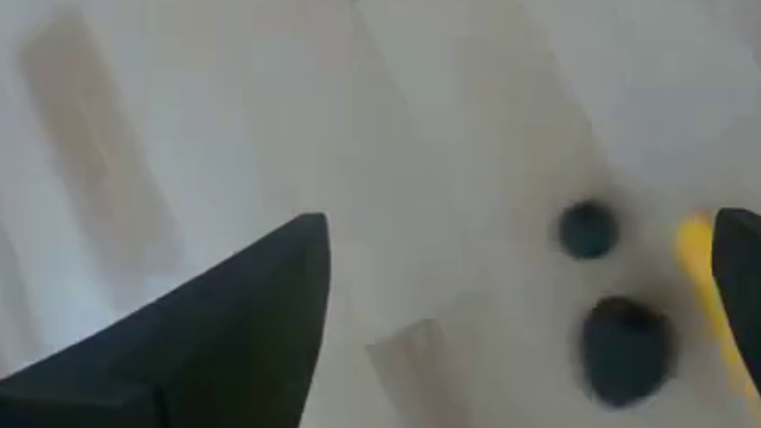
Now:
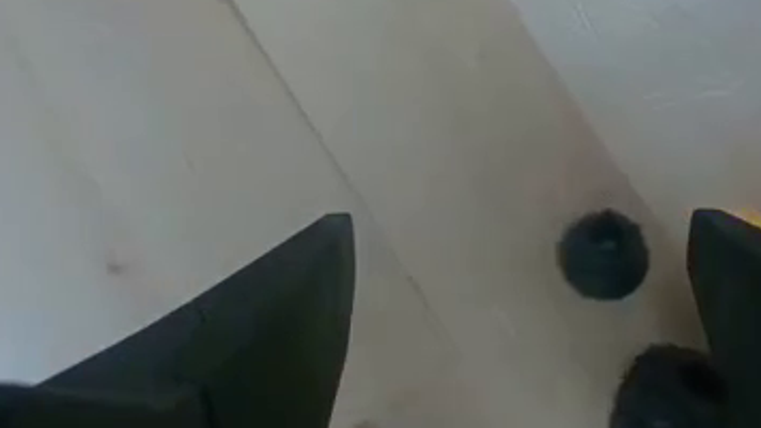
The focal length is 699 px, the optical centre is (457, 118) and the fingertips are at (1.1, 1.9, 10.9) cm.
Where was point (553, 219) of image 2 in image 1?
[554, 202]
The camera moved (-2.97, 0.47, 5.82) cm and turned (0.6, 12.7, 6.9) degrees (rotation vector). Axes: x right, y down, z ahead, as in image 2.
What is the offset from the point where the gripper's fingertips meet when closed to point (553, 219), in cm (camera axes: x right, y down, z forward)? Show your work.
Same point in image 1: (554, 202)
Lens distortion: small
Without the rotation = (554, 202) rotated by (-0.6, -12.7, -6.9) degrees = (408, 206)
Shift in x = 408 - 553 = -145 px
Pixels from centre = 408 - 457 = -49 px
Depth = (focal length * move right - pixels from centre * move ahead) / shift = (699 * (-2.97) - (-49) * 5.82) / (-145) = (-2076.03 - (-285.18)) / (-145) = -1790.85 / (-145) = 12.4 cm
Right of the camera = (x - centre x) * depth / focal length = (553 - 457) * 12.4 / 699 = 1.7 cm
Down from the camera = (y - centre y) * depth / focal length = (219 - 118) * 12.4 / 699 = 1.8 cm
From the fingertips = (right, down, depth) - fingertips = (1.7, 1.8, 12.4) - (1.1, 1.9, 10.9) = (0.6, -0.1, 1.5) cm
Between the fingers? maybe
